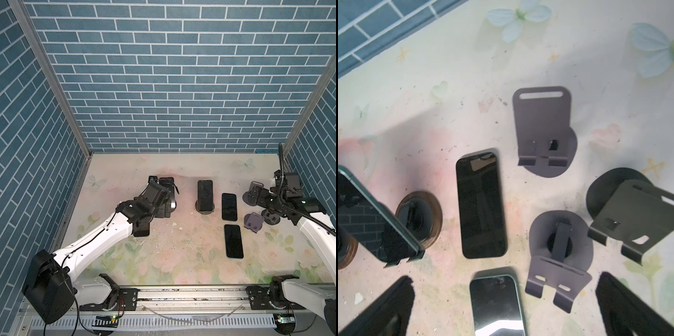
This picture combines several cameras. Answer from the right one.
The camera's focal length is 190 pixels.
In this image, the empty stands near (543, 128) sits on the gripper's right.
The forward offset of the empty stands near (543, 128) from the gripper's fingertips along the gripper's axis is 0.148 meters.
